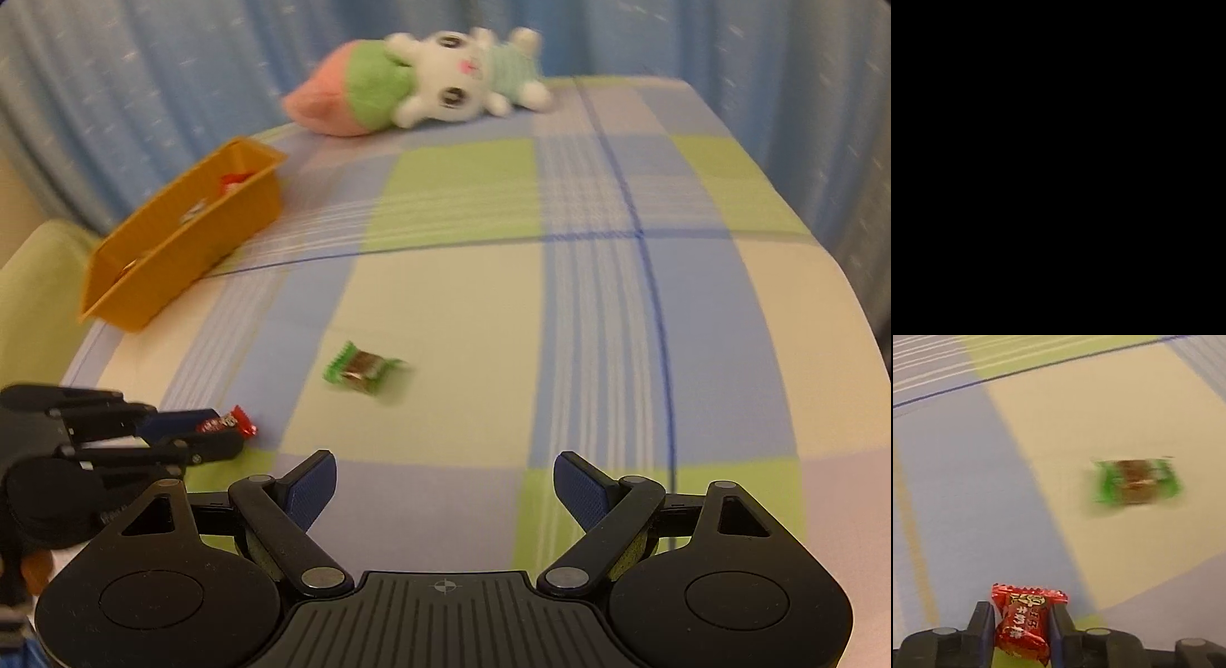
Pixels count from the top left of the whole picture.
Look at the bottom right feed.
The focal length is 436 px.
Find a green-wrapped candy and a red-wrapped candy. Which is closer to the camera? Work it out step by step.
Green-wrapped candy: at (1136, 482), depth ≈ 21.2 cm
Red-wrapped candy: at (1025, 622), depth ≈ 15.3 cm
Compare the depths: 15.3 < 21.2
Closer: red-wrapped candy
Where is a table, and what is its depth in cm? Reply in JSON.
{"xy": [1150, 383], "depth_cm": 27.8}
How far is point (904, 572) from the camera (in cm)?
20.2
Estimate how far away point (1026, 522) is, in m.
0.217
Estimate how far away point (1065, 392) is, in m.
0.274
